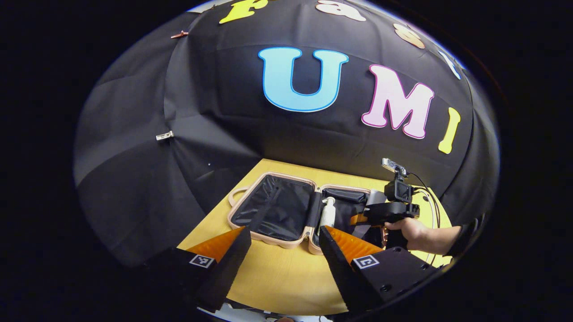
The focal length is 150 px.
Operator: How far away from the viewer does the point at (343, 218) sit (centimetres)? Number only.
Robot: 42.4
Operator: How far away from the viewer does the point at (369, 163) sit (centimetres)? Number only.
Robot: 57.2
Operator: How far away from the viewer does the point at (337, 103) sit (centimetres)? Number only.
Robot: 44.7
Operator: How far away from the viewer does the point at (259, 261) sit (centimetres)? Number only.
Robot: 30.0
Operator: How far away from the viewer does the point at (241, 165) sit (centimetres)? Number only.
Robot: 74.9
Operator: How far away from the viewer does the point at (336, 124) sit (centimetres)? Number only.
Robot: 50.3
